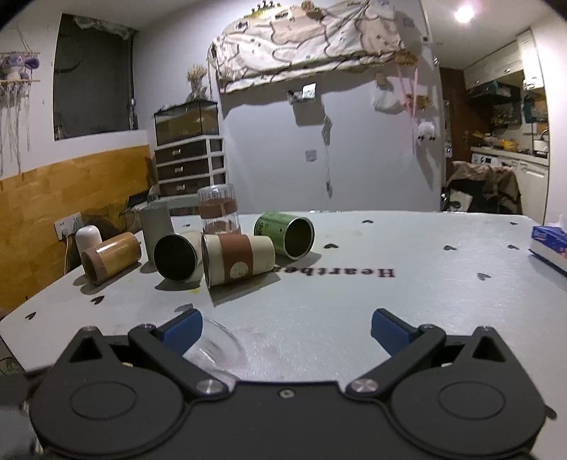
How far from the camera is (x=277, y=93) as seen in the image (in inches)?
45.62

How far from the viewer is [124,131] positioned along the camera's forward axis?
1.229m

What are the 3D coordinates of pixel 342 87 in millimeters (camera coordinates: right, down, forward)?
(252, -757, 1076)

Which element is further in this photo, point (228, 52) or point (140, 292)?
point (228, 52)

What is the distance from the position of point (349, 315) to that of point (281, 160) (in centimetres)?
113.2

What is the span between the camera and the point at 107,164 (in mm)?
1129

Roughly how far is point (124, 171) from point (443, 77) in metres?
3.577

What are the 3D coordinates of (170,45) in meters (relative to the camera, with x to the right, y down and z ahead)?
(-0.729, -1.237, 1.144)

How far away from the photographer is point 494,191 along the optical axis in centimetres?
100.8

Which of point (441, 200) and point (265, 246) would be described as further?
point (441, 200)

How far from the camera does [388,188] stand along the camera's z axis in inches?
47.70

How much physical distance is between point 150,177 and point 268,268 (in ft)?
4.770

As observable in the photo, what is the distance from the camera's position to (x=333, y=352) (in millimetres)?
244

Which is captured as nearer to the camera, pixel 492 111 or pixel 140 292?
pixel 140 292

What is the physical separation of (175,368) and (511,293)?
1.329ft

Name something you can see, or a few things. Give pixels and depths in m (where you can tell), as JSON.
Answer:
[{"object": "glass cup", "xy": [216, 350]}, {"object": "tissue box", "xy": [550, 244]}, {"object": "glass jar", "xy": [218, 210]}, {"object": "grey cup", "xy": [156, 222], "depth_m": 0.472}]

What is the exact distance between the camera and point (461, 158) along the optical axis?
2.711 metres

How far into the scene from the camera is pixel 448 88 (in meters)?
2.449
